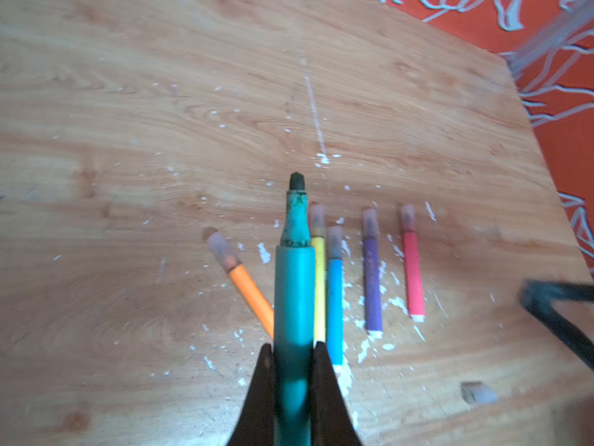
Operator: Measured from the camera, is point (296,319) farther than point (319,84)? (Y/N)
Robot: N
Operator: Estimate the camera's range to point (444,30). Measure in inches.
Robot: 23 inches
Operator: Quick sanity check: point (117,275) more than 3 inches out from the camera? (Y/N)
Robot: Y
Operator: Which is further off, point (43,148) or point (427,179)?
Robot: point (427,179)
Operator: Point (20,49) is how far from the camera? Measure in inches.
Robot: 9 inches
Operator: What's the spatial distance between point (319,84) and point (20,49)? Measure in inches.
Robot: 13 inches
